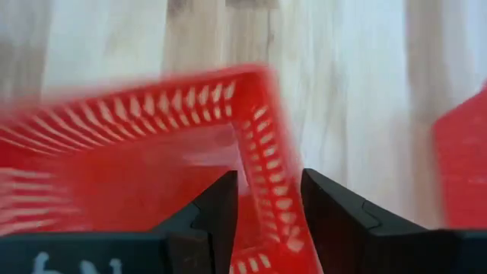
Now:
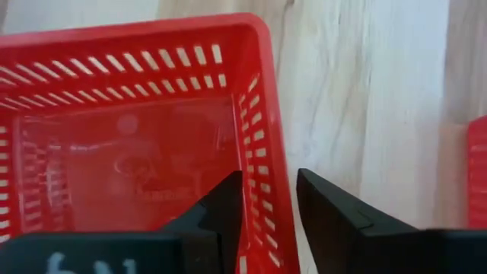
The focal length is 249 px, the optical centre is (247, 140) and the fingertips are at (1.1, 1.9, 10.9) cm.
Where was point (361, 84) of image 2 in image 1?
[339, 98]
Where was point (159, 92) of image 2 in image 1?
[176, 125]
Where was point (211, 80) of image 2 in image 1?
[219, 112]
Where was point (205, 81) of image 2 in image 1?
[215, 113]
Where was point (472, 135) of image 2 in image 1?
[436, 132]
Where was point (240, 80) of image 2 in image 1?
[245, 110]
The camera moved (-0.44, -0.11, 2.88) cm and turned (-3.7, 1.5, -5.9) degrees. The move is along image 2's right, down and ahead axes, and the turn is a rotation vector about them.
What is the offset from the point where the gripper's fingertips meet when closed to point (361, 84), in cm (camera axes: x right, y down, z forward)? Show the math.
Same point in image 1: (339, 98)
Lens distortion: small
Corrected for the turn = (339, 98) rotated by (3.7, -1.5, 5.9) degrees = (337, 91)
Disparity in x = 337 − 361 = -24 px
Pixels from centre = 337 − 247 = 90 px
Depth = (focal length × move right − pixels from centre × move ahead) / disparity = (249 × (-0.44) − 90 × 2.88) / (-24) = (-109.56 − 259.2) / (-24) = -368.76 / (-24) = 15.4 cm
Right of the camera = (x − centre x) × depth / focal length = (361 − 247) × 15.4 / 249 = 7.1 cm
Down from the camera = (y − centre y) × depth / focal length = (84 − 140) × 15.4 / 249 = -3.5 cm
Offset = (right, down, depth) − fingertips = (7.1, -3.5, 15.4) − (1.1, 1.9, 10.9) = (6.0, -5.4, 4.5) cm
Would the fingertips close on that exact spot? no
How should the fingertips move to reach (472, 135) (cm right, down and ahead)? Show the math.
Same point in image 1: (436, 132)
Lens distortion: small
Corrected for the turn = (436, 132) rotated by (3.7, -1.5, 5.9) degrees = (427, 135)
Disparity in x = 427 − 472 = -45 px
Pixels from centre = 427 − 247 = 180 px
Depth = (focal length × move right − pixels from centre × move ahead) / disparity = (249 × (-0.44) − 180 × 2.88) / (-45) = (-109.56 − 518.4) / (-45) = -627.96 / (-45) = 14.0 cm
Right of the camera ≈ 12.8 cm
Down from the camera ≈ -0.3 cm
Offset = (right, down, depth) − fingertips = (12.8, -0.3, 14.0) − (1.1, 1.9, 10.9) = (11.7, -2.2, 3.1) cm
Would the fingertips close on that exact spot? no
